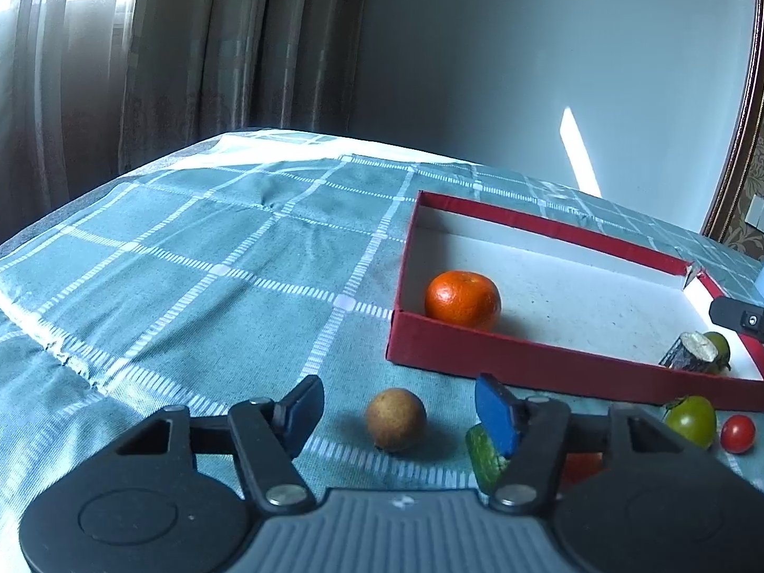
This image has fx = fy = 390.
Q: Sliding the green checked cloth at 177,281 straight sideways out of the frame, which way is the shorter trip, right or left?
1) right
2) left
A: 2
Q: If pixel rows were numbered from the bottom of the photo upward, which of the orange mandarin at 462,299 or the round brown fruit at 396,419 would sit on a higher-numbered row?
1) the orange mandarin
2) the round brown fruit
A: 1
